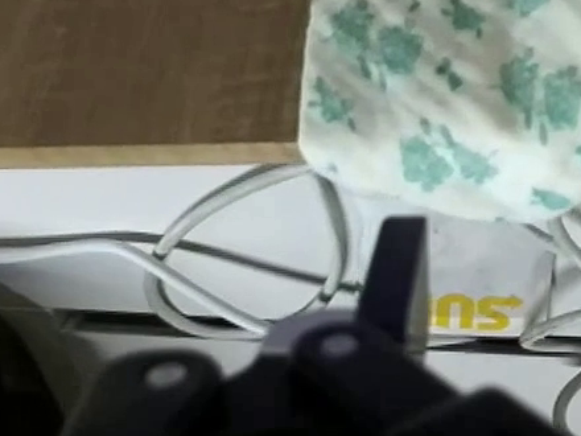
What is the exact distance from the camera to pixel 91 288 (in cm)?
66.9

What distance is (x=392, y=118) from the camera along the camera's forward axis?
0.792 feet

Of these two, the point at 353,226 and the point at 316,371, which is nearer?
the point at 316,371

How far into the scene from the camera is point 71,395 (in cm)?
73.9

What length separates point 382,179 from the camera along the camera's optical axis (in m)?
0.25

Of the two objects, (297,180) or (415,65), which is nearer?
(415,65)

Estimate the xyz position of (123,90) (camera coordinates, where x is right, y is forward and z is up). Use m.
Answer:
(-0.043, 0.275, 0.035)

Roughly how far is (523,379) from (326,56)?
441 mm

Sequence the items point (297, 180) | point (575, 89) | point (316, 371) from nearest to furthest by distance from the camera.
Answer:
point (316, 371) → point (575, 89) → point (297, 180)

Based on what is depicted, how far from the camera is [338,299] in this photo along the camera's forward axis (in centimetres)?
62.6

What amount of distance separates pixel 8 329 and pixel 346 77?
49.0 cm

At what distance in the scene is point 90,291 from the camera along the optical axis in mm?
672

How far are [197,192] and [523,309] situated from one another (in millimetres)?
208

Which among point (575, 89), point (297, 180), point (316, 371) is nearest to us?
point (316, 371)

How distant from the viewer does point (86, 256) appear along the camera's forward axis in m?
0.65

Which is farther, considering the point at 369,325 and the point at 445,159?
the point at 445,159

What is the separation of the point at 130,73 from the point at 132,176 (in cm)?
33.0

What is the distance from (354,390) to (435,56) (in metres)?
0.15

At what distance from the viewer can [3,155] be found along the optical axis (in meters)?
0.28

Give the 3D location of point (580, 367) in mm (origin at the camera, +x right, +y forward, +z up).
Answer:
(188, 620, -100)

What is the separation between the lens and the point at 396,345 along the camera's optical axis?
0.395ft

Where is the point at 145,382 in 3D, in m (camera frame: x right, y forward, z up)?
(-0.015, 0.112, -0.018)
